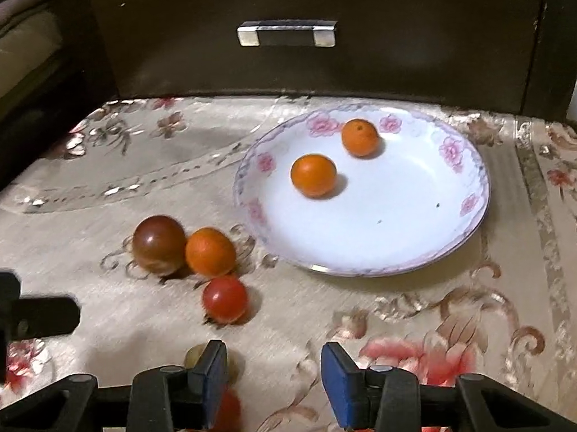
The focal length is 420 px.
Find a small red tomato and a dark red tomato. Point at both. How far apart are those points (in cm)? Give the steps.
Small red tomato: at (225, 298), depth ≈ 24.8 cm
Dark red tomato: at (160, 245), depth ≈ 26.9 cm
Offset across the image ≈ 5.6 cm
Depth offset = 26.9 - 24.8 = 2.1 cm
Total distance = sqrt(offset across the image^2 + depth offset^2) = sqrt(5.6^2 + 2.1^2) = 6.0 cm
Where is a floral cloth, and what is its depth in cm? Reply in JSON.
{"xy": [499, 321], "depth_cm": 22.6}
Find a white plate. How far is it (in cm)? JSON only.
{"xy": [414, 237], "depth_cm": 27.0}
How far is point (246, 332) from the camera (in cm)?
25.3
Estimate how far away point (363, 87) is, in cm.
37.1
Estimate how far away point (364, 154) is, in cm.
32.6
